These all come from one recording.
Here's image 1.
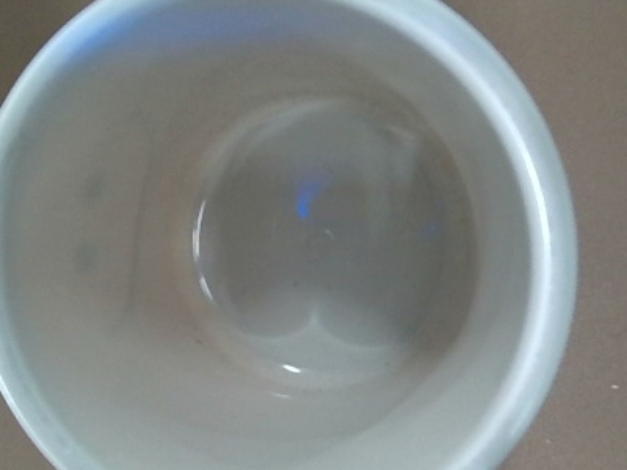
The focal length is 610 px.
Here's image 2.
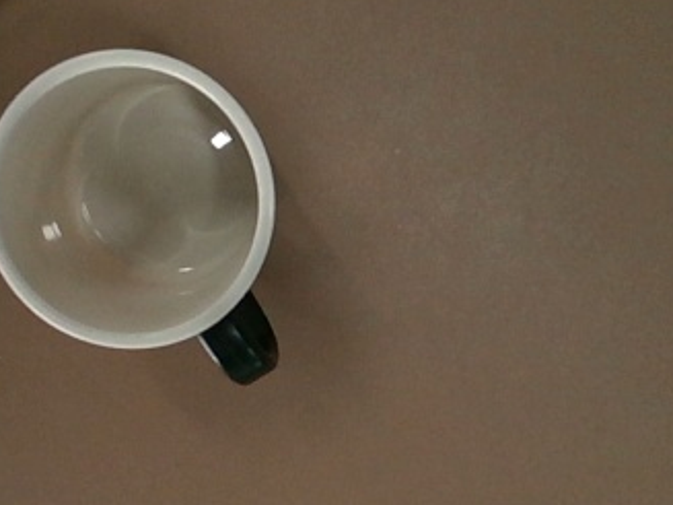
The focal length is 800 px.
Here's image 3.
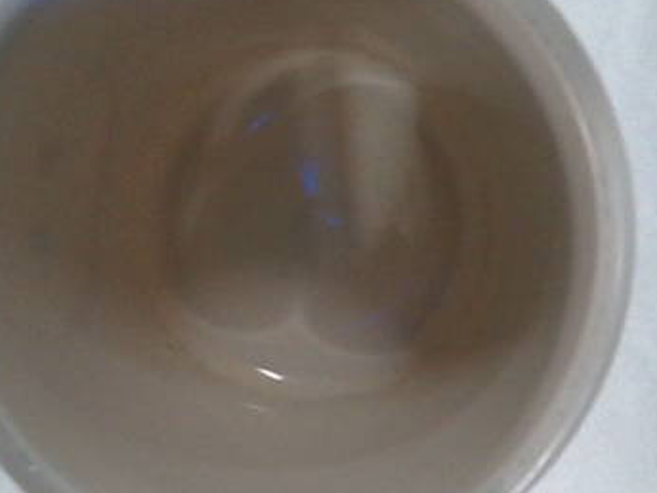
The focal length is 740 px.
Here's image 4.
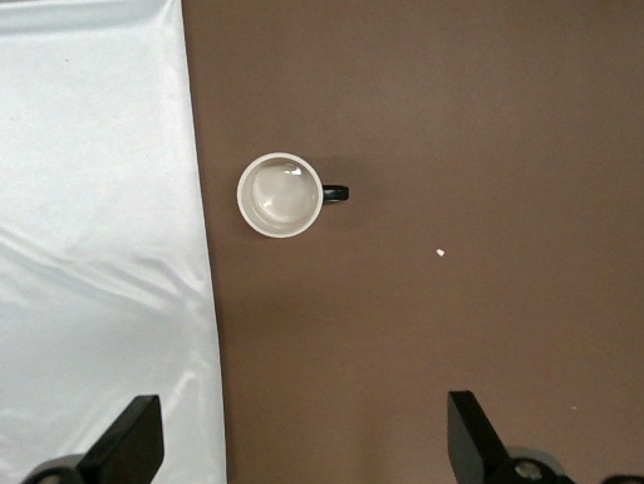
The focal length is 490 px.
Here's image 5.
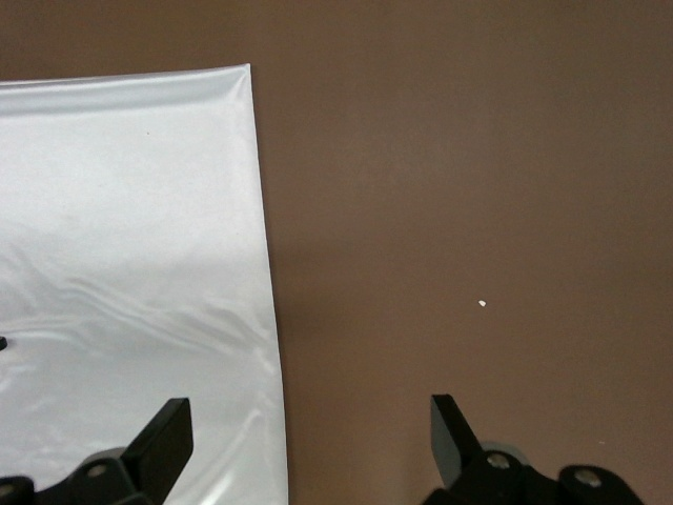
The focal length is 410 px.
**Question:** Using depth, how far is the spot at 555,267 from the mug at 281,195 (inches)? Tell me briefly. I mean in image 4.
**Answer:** Around 14.7 in, point to point.

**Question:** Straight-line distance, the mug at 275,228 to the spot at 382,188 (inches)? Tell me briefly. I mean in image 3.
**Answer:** Estimated: 1.0 in.

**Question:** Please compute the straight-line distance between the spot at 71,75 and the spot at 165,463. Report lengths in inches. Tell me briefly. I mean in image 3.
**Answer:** It's about 2.5 in.

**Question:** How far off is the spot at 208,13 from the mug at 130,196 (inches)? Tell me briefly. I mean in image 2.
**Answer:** They're about 3.2 in apart.

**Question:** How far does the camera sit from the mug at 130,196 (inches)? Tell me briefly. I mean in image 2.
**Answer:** 13.0 in.

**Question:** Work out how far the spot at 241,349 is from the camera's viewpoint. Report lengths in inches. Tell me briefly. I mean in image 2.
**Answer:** Roughly 10.7 in from the viewpoint.

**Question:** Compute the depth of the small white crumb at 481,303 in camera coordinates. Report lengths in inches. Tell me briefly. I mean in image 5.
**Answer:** Roughly 23.2 in from the viewpoint.

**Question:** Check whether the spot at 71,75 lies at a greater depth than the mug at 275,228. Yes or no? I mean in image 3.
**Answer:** no

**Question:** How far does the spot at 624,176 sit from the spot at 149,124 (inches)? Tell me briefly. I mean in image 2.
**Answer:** Just about 7.6 in.

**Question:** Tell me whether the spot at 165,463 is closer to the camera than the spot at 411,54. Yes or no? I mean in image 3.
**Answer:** yes

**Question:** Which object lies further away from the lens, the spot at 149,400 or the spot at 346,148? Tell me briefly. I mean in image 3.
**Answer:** The spot at 346,148 is further.

